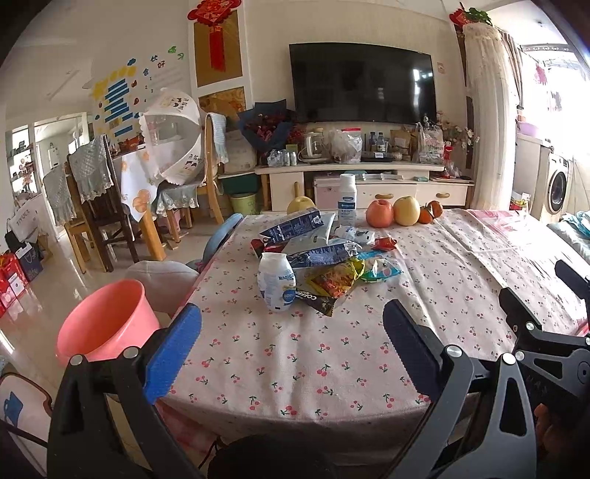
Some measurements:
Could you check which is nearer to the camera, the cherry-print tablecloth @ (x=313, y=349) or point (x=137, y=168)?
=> The cherry-print tablecloth @ (x=313, y=349) is nearer.
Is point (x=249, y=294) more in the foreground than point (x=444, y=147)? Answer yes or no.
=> yes
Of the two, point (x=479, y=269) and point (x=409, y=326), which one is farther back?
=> Point (x=479, y=269) lies farther out.
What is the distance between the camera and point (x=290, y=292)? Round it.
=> About 0.33 m from the camera.
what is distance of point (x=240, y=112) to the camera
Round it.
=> Roughly 1.50 m.
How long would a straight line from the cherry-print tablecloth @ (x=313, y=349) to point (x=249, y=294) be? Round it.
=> My estimate is 0.16 m.
